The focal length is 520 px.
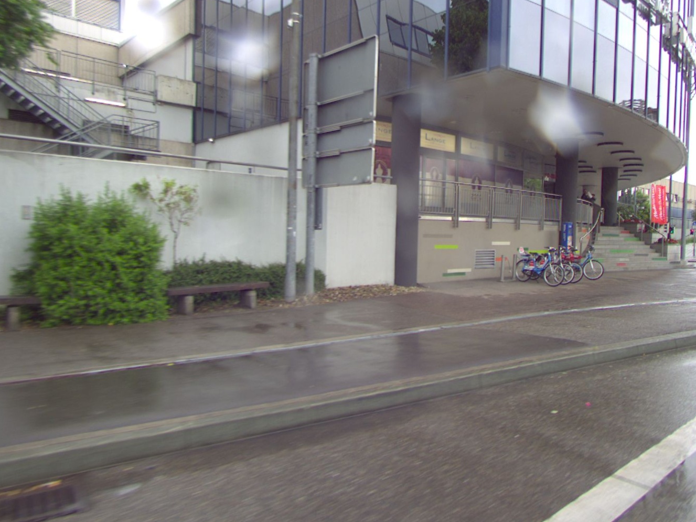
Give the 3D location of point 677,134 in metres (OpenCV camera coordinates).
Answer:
(11.85, -4.40, 18.47)

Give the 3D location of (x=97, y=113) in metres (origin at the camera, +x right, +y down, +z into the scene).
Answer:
(-9.79, -5.54, 20.16)

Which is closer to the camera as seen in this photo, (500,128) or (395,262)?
(395,262)

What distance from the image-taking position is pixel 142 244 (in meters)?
8.72

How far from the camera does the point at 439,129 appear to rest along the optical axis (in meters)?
17.9

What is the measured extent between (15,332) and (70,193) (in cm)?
252

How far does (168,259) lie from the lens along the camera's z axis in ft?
34.5

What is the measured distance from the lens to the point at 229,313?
30.7 ft

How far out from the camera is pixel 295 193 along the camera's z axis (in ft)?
40.4

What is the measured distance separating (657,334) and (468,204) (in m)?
8.53

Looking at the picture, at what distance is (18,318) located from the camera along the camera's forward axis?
7853mm

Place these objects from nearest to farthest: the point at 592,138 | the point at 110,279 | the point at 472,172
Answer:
the point at 110,279 < the point at 592,138 < the point at 472,172

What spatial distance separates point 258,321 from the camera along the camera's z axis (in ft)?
28.3

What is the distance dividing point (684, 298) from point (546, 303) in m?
4.63

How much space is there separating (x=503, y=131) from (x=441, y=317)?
448 inches

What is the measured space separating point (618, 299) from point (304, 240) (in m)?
7.73

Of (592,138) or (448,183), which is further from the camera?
(592,138)

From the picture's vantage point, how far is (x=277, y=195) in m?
12.1

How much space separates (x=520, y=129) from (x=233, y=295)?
12.5 metres

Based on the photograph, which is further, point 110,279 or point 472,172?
point 472,172

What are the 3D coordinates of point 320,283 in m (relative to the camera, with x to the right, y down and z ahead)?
(-0.65, 0.50, 12.24)

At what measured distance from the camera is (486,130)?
18681 mm

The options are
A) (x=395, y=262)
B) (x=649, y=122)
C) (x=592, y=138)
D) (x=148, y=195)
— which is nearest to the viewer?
(x=148, y=195)
